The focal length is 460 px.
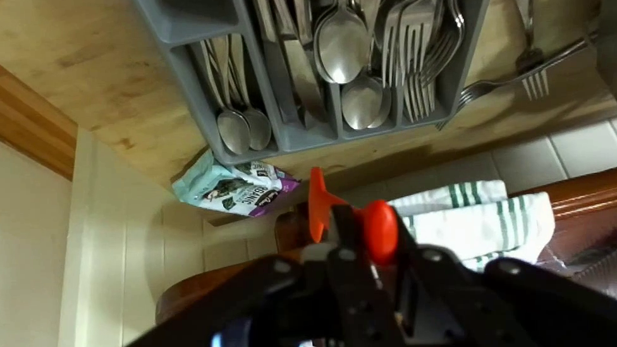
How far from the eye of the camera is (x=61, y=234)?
1955mm

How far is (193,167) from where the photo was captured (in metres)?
0.546

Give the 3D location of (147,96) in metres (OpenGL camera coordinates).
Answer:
(-0.161, 0.077, -0.456)

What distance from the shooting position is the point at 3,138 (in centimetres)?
183.9

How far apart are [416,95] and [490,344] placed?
0.424 metres

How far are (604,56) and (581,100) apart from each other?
194 mm

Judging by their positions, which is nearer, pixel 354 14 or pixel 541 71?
pixel 354 14

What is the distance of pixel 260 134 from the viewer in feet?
1.604

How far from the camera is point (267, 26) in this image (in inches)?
14.25

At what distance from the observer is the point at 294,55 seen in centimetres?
40.0

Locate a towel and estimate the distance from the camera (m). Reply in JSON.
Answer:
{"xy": [469, 221], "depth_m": 0.503}

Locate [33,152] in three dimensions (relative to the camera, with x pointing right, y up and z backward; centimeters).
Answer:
(-120.1, 9.4, -195.1)

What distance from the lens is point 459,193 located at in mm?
509

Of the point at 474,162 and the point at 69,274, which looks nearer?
the point at 474,162

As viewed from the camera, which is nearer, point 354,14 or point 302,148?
point 354,14

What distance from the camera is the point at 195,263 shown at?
0.792m

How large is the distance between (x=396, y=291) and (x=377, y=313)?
42 millimetres

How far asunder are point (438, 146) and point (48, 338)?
1723 mm
